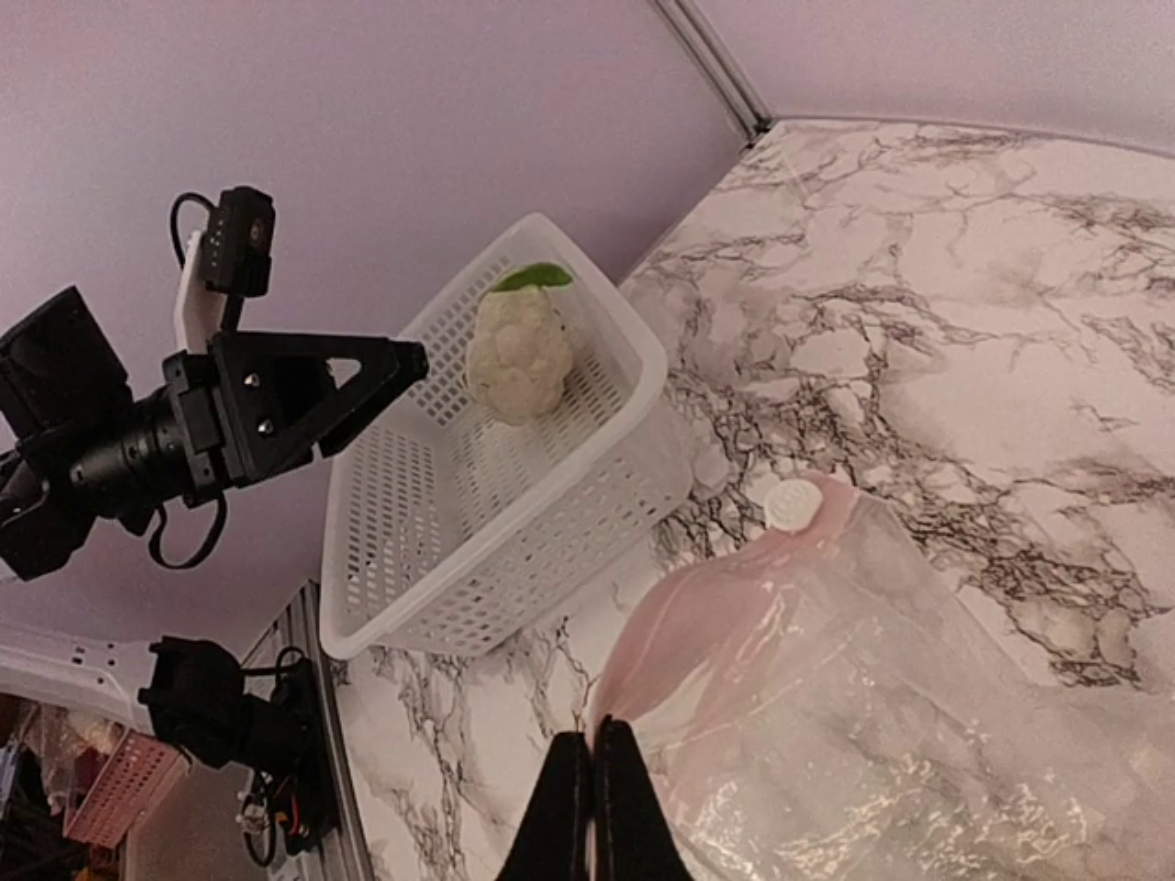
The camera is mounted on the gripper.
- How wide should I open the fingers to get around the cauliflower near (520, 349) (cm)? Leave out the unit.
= 8.0
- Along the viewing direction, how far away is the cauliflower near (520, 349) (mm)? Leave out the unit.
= 453
